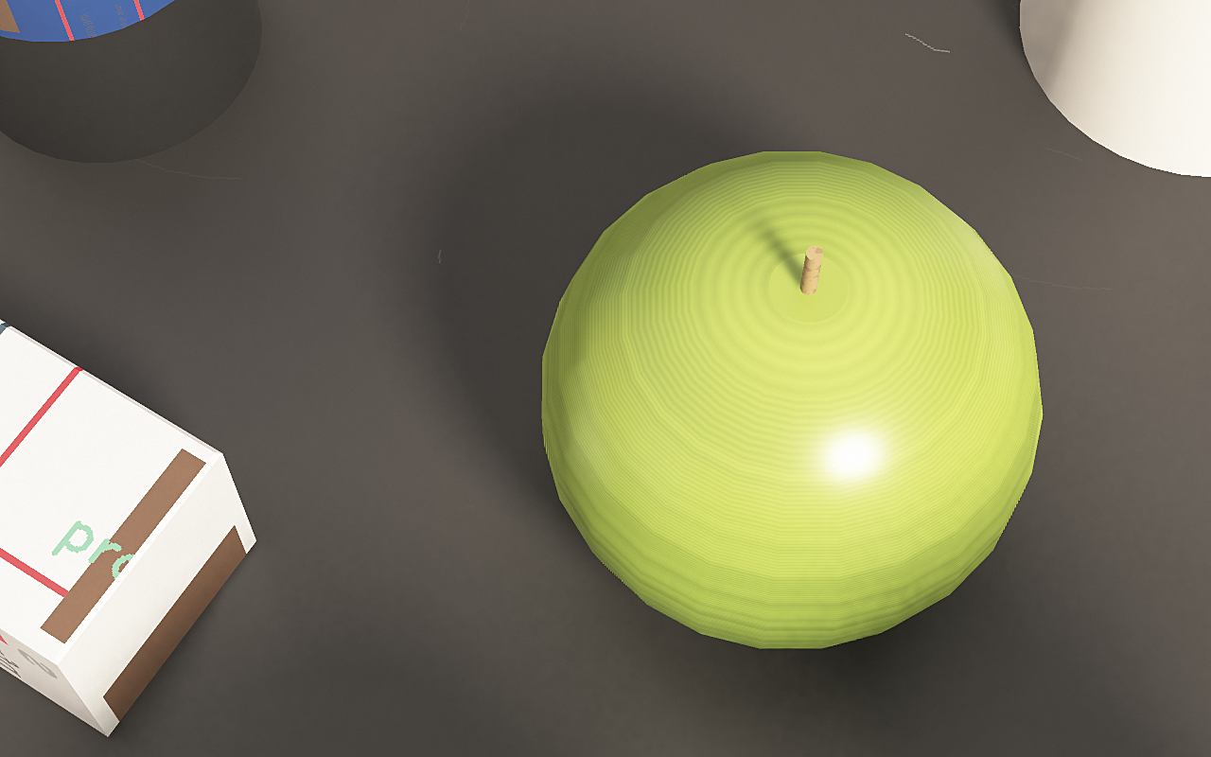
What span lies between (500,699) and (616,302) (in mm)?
80

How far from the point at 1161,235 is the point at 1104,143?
0.87 inches

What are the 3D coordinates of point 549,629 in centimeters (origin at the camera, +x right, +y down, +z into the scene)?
(-1.0, 4.4, 36.6)

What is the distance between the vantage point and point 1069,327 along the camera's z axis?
15.48 inches

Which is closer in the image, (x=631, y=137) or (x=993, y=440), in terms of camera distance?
(x=993, y=440)

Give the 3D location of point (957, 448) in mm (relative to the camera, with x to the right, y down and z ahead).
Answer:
(52, 10, 312)

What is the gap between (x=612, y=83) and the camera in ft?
1.371

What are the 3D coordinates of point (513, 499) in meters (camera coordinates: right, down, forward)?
(-0.017, 0.022, 0.377)

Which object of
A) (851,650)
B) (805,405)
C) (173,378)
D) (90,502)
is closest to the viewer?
(805,405)

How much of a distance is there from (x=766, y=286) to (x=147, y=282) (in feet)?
0.460

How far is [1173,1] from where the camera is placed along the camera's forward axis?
36.8cm

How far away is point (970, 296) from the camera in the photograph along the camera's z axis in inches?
12.53

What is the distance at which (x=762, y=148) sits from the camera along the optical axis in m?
0.411

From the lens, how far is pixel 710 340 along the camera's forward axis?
1.016 feet

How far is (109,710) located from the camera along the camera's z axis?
1.153 feet

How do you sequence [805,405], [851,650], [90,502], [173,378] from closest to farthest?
[805,405], [90,502], [851,650], [173,378]

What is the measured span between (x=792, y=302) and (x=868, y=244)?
0.016 m

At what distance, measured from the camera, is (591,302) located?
0.325 m

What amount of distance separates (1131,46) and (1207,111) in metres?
0.020

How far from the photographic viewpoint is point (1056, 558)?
14.66 inches

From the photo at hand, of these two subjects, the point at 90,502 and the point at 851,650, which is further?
the point at 851,650

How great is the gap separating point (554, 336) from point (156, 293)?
0.099 meters

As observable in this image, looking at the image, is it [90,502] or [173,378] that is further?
[173,378]
